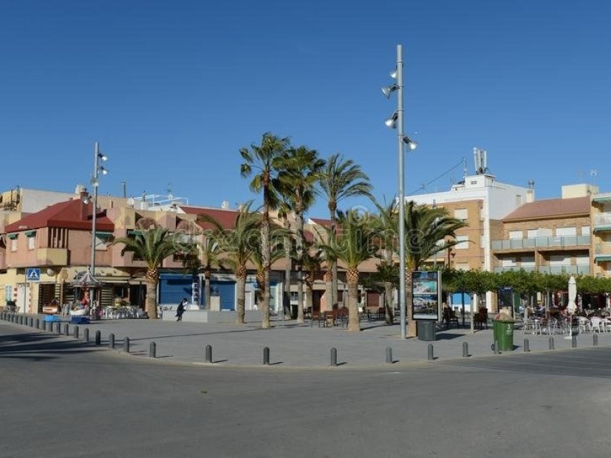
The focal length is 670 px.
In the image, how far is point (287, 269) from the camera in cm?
4506

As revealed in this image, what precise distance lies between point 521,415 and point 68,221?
48.9 meters

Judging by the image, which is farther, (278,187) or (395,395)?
(278,187)

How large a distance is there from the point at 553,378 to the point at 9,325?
30.5 metres

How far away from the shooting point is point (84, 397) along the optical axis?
12.0 metres

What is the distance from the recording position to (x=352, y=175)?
140ft

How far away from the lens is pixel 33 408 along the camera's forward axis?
10813mm

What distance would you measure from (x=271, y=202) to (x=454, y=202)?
37208mm

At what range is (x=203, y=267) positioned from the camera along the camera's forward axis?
5655 cm

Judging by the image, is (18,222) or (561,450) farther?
(18,222)

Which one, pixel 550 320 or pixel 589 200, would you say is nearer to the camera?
pixel 550 320

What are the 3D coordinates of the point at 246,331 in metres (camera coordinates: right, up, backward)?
(-2.92, -5.06, -33.12)

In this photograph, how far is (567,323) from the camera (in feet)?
118

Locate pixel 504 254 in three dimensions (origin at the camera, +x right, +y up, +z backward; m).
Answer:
(19.91, -2.54, -66.85)

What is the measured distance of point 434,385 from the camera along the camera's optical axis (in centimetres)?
1381

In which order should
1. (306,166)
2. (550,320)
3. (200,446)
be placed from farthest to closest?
(306,166)
(550,320)
(200,446)

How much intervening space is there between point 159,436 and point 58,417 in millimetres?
2289

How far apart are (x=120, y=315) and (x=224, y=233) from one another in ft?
35.7

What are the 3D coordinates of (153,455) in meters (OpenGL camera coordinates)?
(-1.72, -2.56, -7.56)

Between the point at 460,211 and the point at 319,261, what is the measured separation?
27.9 meters

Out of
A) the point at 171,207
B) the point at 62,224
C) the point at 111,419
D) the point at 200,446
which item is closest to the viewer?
the point at 200,446

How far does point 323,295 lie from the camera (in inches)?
2719

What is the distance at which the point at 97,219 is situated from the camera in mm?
56752
